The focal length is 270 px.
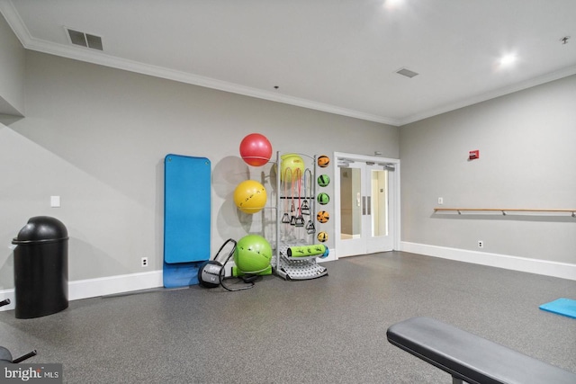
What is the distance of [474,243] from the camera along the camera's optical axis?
5109 mm

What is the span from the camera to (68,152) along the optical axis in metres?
3.38

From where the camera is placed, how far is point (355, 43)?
133 inches

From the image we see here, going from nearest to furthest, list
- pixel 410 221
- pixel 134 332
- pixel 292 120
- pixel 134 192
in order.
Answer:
pixel 134 332, pixel 134 192, pixel 292 120, pixel 410 221

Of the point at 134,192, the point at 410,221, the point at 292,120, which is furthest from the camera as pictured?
the point at 410,221

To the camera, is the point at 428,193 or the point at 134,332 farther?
the point at 428,193

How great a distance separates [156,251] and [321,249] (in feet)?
8.02

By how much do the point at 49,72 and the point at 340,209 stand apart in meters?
4.99

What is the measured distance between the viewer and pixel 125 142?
370 cm

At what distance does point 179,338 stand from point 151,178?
7.52 ft

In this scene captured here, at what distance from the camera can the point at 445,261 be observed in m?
5.30

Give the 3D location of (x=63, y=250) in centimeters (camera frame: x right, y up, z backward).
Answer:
(-249, -65, -300)

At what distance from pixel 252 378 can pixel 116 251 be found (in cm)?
273

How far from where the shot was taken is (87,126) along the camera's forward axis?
3498 millimetres

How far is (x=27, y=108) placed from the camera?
321 cm

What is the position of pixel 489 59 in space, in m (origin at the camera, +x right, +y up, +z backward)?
(2.80, 1.84, -3.76)

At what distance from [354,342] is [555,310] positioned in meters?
2.33

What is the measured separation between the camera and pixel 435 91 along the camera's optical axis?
15.9 feet

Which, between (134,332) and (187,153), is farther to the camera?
(187,153)

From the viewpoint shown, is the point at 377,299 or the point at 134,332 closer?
the point at 134,332

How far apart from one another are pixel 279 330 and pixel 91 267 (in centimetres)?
262

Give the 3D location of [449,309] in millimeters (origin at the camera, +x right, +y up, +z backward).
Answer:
(1759, -1284, -2945)

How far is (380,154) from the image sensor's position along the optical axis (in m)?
6.24
